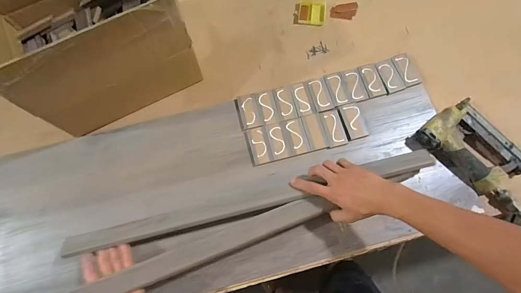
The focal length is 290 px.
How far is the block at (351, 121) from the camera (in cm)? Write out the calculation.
Opposite edges: (347, 104), (359, 138)
Actual size: about 7.9 cm
Apparent size = sqrt((359 - 347)^2 + (138 - 104)^2) = 36 px
Depth = focal length * actual size / apparent size = 290 * 7.9 / 36 = 63.6 cm
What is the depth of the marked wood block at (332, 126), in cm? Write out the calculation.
Opposite edges: (327, 111), (339, 146)
Actual size: about 7.9 cm
Apparent size = sqrt((339 - 327)^2 + (146 - 111)^2) = 37 px
Depth = focal length * actual size / apparent size = 290 * 7.9 / 37 = 61.9 cm
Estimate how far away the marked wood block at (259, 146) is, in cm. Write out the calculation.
Opposite edges: (254, 127), (264, 164)
Actual size: about 7.9 cm
Apparent size = sqrt((264 - 254)^2 + (164 - 127)^2) = 38 px
Depth = focal length * actual size / apparent size = 290 * 7.9 / 38 = 60.3 cm
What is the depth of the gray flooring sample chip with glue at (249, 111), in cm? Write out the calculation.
Opposite edges: (246, 95), (253, 127)
Actual size: about 7.3 cm
Apparent size = sqrt((253 - 246)^2 + (127 - 95)^2) = 33 px
Depth = focal length * actual size / apparent size = 290 * 7.3 / 33 = 64.2 cm
